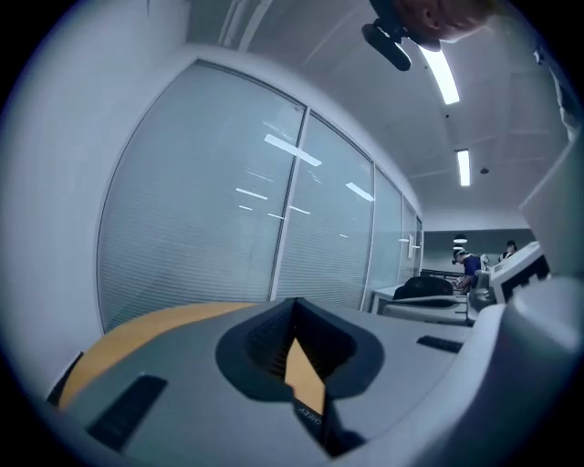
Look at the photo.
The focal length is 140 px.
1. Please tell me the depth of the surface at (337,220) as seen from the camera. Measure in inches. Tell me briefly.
The distance from the camera to the surface at (337,220) is 39.2 inches.
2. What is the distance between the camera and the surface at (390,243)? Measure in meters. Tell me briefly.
Measured from the camera, the surface at (390,243) is 1.434 meters away.
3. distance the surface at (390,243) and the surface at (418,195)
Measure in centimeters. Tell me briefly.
The 3D distance between the surface at (390,243) and the surface at (418,195) comes to 174.6 centimeters.
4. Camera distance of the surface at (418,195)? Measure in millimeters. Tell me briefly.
The surface at (418,195) has a depth from the camera of 2124 millimeters.
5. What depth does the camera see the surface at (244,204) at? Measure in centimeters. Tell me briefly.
In this image, the depth of the surface at (244,204) is roughly 66.2 centimeters.
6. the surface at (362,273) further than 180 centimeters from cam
No.
